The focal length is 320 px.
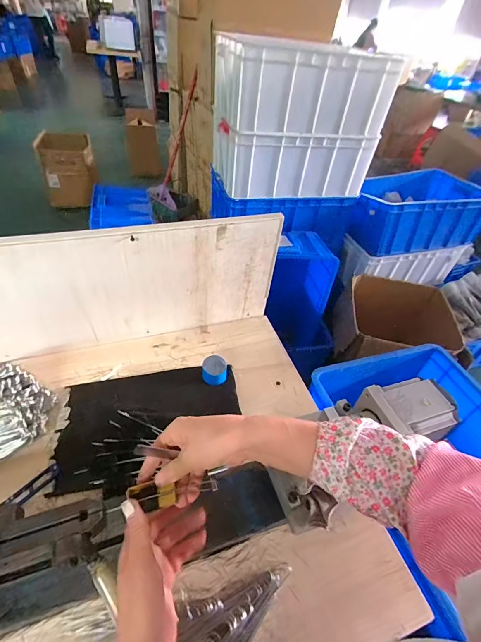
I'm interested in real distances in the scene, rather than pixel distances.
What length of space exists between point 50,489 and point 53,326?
0.29 metres

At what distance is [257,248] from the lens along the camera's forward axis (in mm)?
665

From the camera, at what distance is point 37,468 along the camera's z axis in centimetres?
51.6

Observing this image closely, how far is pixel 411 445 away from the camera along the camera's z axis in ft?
1.06

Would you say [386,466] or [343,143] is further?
[343,143]

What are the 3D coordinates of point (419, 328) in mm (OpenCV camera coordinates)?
(753, 32, 1355)

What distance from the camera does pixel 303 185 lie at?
1317mm

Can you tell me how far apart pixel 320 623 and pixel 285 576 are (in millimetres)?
63

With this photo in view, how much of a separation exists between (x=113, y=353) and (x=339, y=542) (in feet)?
1.76

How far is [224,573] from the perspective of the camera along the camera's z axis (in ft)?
1.45

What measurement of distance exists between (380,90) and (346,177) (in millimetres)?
316

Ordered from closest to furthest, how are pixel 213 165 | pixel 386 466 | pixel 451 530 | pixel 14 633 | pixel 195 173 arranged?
pixel 451 530 < pixel 386 466 < pixel 14 633 < pixel 213 165 < pixel 195 173

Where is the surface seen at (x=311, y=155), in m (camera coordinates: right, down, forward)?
(0.271, -0.631, 1.232)

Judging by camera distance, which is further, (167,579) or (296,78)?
(296,78)

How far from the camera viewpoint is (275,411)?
2.088 feet

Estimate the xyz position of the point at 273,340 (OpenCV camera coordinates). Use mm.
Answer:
(76, 45, 738)

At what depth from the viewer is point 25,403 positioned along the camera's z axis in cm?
53.5

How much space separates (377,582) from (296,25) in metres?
2.00

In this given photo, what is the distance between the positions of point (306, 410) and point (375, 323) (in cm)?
101.7

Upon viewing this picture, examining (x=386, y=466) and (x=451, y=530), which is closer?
(x=451, y=530)

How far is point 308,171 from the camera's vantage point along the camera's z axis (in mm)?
1278

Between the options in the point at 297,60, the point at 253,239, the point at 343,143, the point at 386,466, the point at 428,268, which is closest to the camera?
the point at 386,466

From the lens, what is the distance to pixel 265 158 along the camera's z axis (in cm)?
118.2
